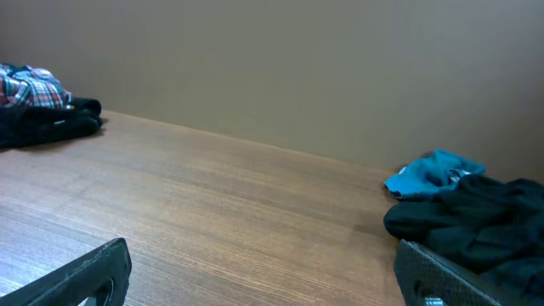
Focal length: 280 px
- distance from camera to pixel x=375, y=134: 59 cm
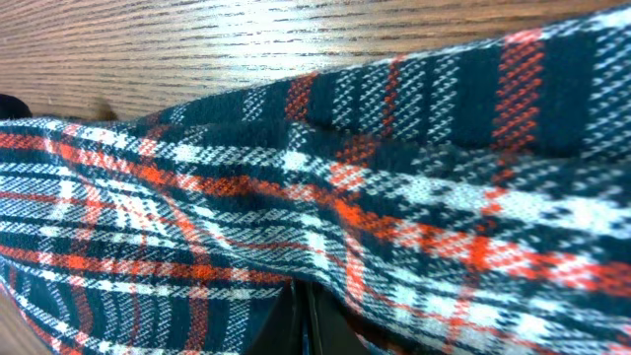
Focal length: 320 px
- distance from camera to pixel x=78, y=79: 15 cm
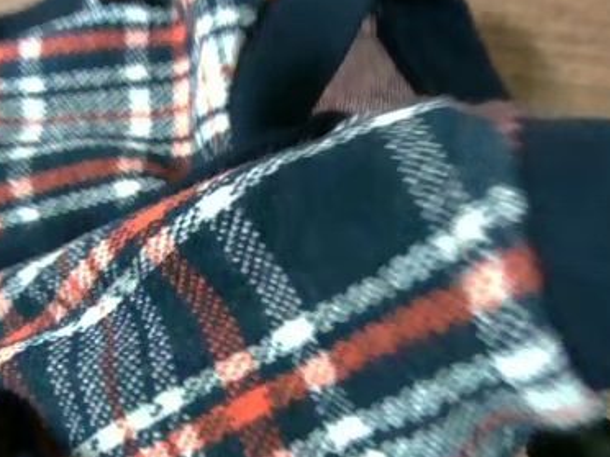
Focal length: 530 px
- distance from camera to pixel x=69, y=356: 9 cm
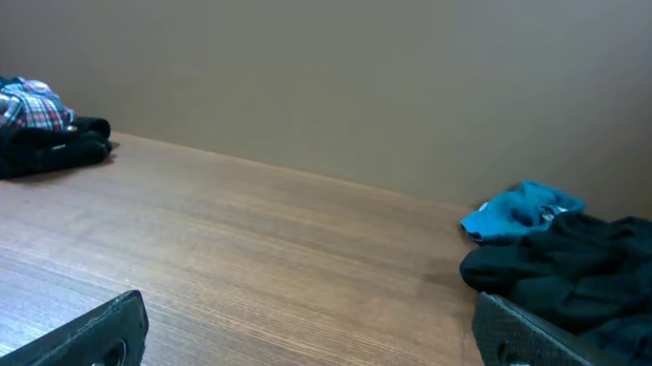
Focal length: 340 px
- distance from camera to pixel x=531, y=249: 37 cm
